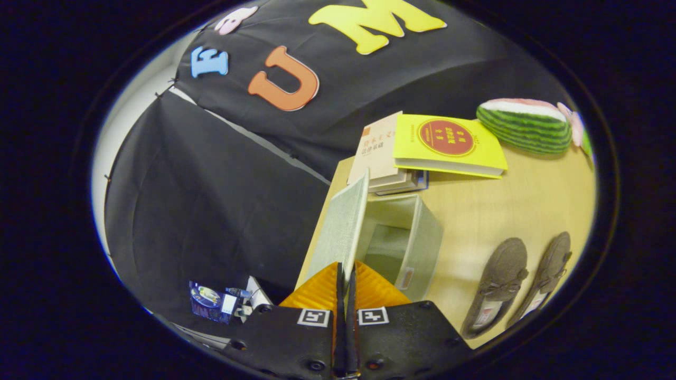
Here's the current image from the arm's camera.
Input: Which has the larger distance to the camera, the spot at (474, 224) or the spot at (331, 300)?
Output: The spot at (474, 224) is the more distant one.
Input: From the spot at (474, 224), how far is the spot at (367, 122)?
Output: Around 0.566 m.
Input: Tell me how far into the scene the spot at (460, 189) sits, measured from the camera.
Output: 0.335 m from the camera.
